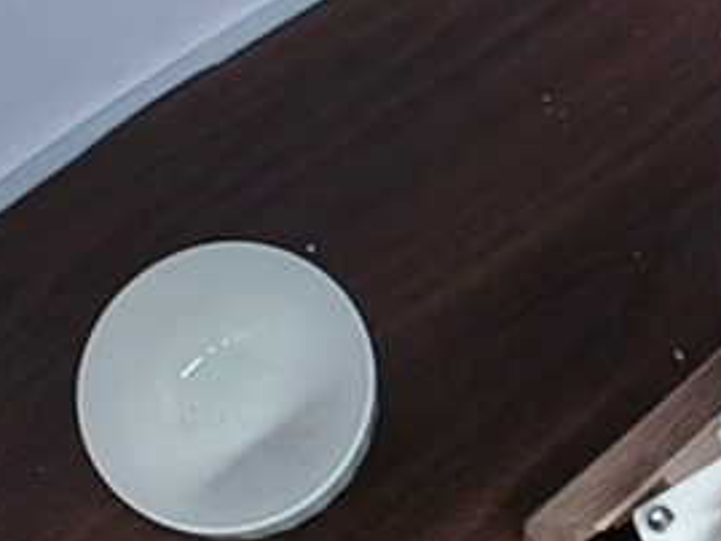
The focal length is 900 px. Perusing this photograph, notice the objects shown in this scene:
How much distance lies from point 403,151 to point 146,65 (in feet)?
0.552

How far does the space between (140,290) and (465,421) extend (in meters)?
0.146

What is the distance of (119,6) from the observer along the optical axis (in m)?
0.468

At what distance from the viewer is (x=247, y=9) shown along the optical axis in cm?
52.4

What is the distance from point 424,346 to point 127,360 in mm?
130

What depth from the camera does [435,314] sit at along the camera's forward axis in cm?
40.7

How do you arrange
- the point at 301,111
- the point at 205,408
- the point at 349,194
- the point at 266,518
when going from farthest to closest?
the point at 301,111, the point at 349,194, the point at 205,408, the point at 266,518

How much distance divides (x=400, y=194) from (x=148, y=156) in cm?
14.1

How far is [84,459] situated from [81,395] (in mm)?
70

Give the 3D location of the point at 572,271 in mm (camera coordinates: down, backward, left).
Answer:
(1, -406, -97)

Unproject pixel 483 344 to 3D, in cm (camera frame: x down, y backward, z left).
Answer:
(3.3, -39.6, -5.4)

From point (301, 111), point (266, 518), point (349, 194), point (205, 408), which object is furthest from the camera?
point (301, 111)

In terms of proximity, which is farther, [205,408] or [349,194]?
[349,194]

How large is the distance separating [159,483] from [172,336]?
6.2 cm

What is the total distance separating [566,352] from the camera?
1.273 feet

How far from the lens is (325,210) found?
443 mm

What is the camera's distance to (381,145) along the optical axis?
0.455m

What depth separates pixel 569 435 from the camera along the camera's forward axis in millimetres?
371

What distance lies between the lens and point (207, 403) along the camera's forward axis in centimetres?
38.1

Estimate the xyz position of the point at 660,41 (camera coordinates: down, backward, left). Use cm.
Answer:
(-12.4, -45.9, -16.1)

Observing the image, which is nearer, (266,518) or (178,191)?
(266,518)

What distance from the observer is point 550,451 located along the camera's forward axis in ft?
1.211
